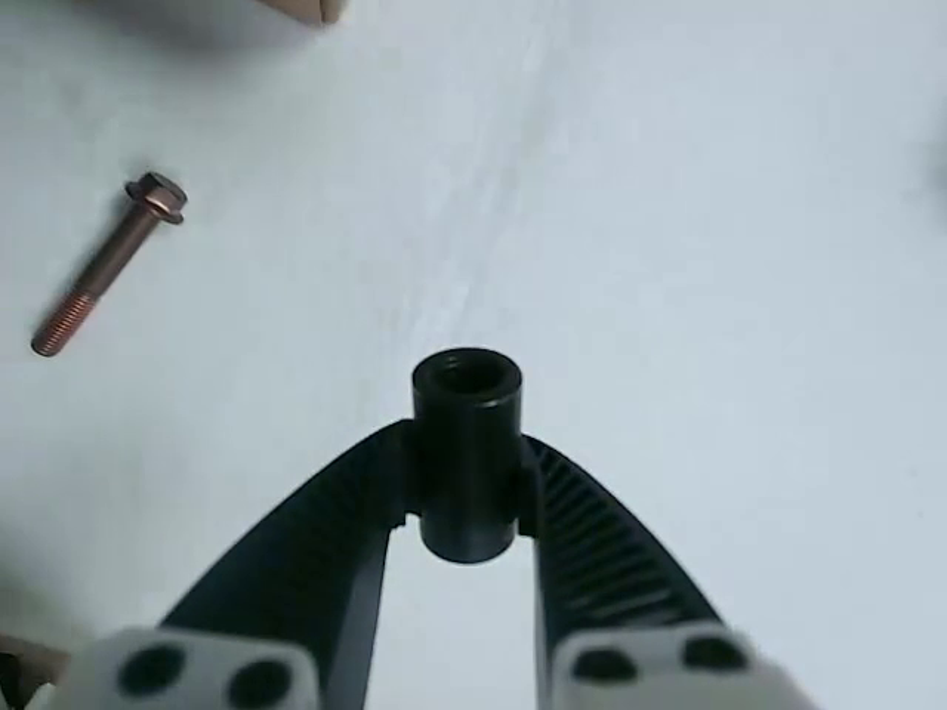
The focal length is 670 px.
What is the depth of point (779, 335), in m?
0.277
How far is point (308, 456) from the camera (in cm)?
25.4
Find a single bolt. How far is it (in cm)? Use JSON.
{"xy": [108, 266], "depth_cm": 22.1}
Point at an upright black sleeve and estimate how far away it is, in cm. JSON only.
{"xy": [466, 422], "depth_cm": 11.3}
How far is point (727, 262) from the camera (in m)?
0.267
